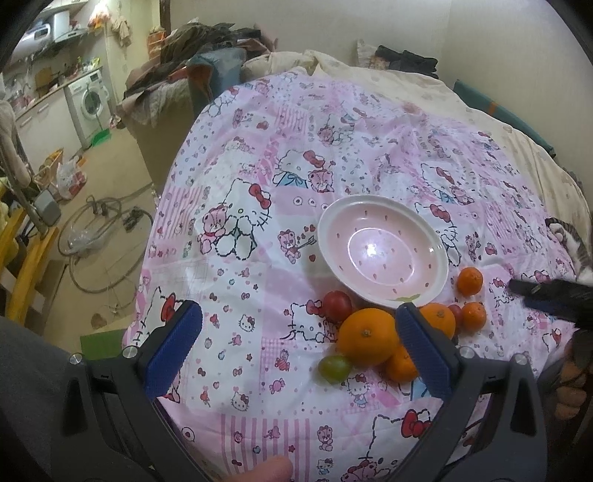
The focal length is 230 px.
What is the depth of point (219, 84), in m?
0.421
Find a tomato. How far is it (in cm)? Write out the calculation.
Position in the image: (336, 303)
Edge pixels: (326, 316), (347, 295)
Span in the image = sqrt((347 - 326)^2 + (316 - 295)^2) = 30 px
Real span ≈ 3.3 cm
Distance from the camera = focal length * real span / span in the image = 230 * 3.3 / 30 = 25.3 cm
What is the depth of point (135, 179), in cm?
113.1
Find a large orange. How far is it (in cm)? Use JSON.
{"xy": [367, 337], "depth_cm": 19.1}
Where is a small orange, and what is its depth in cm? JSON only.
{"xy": [470, 280], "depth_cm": 25.7}
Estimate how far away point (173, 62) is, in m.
0.573
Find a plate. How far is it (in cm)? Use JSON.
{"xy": [377, 246], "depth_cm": 32.1}
